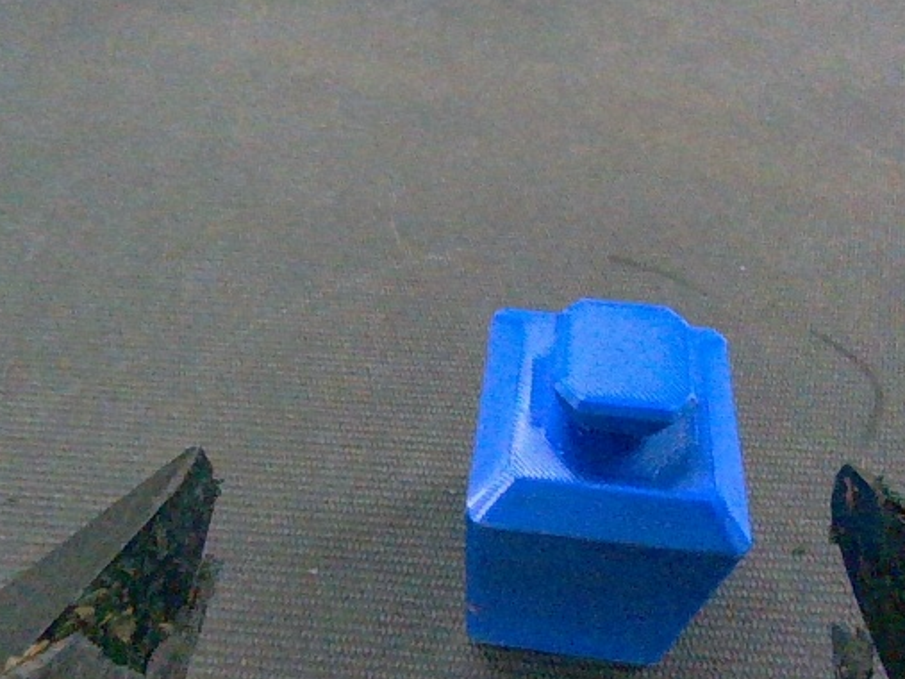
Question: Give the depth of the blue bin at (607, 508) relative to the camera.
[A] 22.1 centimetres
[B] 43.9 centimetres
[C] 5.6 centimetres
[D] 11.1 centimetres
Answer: D

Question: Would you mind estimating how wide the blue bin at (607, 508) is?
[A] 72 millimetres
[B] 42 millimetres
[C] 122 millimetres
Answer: B

